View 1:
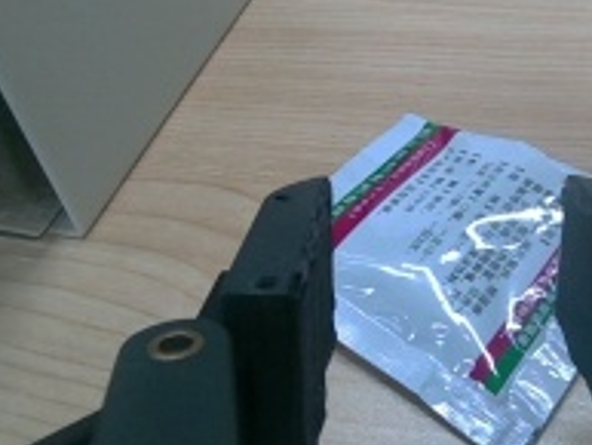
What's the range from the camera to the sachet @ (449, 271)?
15.3 cm
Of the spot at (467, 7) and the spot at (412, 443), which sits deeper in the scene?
The spot at (467, 7)
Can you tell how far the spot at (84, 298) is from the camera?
19.7 cm
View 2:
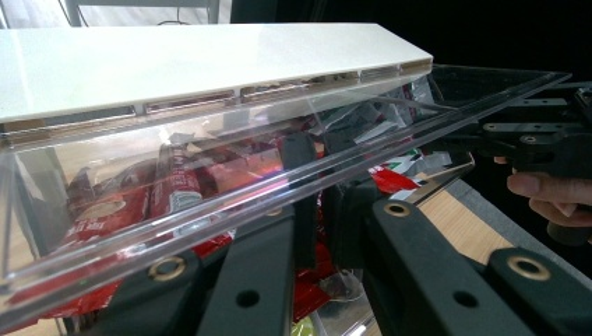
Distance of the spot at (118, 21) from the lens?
194.5 cm
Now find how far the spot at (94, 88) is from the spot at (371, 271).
11.8 cm
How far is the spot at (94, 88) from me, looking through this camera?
11.5 cm
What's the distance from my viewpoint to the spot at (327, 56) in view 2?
18.9 cm
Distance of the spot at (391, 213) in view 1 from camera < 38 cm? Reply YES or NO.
YES
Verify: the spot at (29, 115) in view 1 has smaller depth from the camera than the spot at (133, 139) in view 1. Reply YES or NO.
YES
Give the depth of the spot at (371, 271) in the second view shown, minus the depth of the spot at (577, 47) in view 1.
-11.4 cm
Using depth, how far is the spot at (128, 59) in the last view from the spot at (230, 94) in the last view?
4.6 cm
